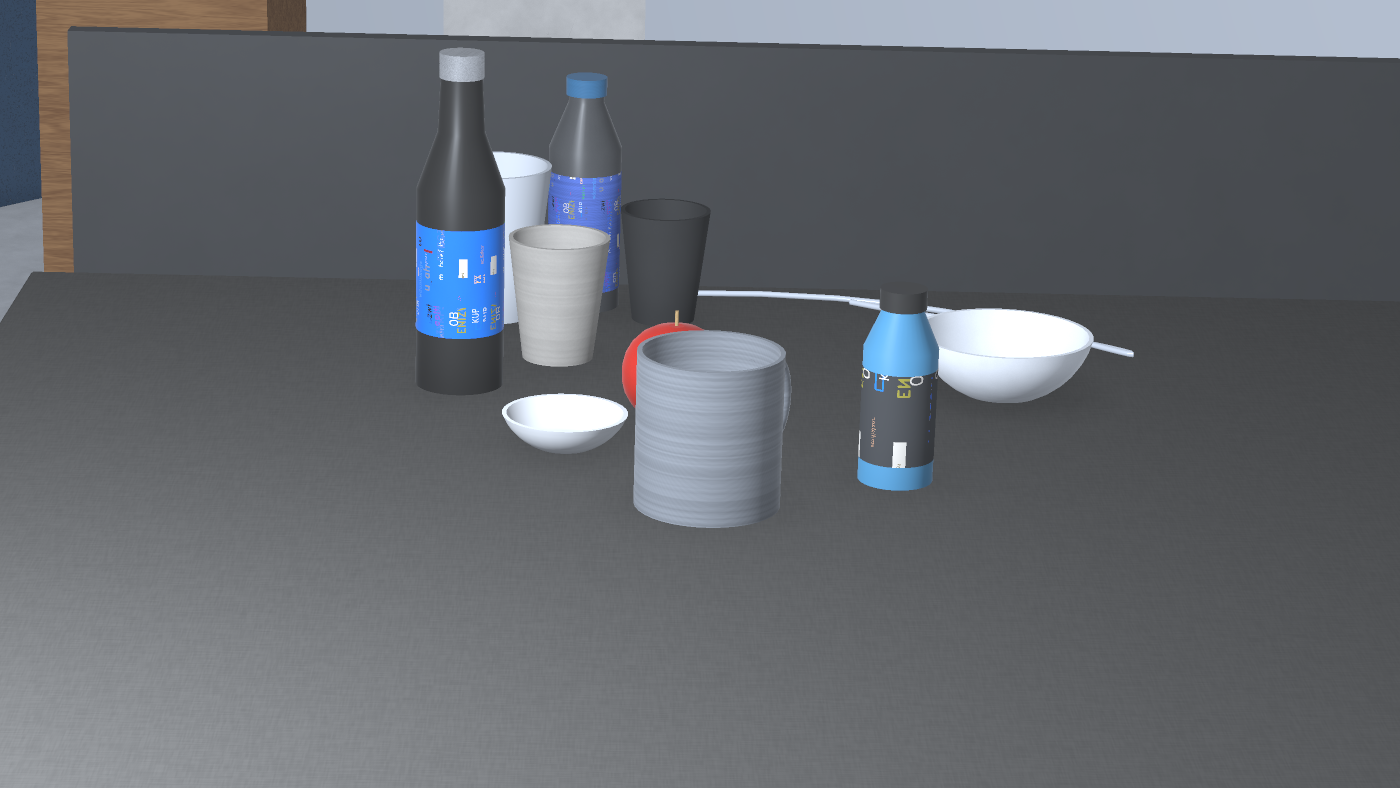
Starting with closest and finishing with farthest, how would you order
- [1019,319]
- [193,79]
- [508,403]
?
[508,403] → [1019,319] → [193,79]

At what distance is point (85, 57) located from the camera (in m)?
2.76

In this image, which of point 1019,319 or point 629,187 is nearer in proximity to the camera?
point 1019,319

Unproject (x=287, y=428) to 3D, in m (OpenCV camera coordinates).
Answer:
(-0.271, 0.023, 2.194)

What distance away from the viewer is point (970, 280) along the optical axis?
9.314 feet

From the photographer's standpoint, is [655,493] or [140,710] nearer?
[140,710]

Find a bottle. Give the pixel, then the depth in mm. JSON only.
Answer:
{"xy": [460, 241], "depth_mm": 2242}

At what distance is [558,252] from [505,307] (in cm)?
14.0

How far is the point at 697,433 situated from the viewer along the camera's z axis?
6.616 ft

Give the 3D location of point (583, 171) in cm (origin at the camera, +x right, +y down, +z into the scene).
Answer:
(-8.5, -16.3, 244.3)

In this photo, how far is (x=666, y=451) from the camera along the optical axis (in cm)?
202.8

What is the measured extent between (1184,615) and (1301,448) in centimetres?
33.8

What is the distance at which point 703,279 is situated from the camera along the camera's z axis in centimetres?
283.3

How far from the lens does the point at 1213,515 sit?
208.3 centimetres

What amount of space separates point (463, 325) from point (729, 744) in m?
0.61

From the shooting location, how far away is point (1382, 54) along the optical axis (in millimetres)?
4880

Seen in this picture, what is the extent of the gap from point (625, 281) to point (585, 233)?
0.46 m

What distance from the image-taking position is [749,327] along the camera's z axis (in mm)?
2453
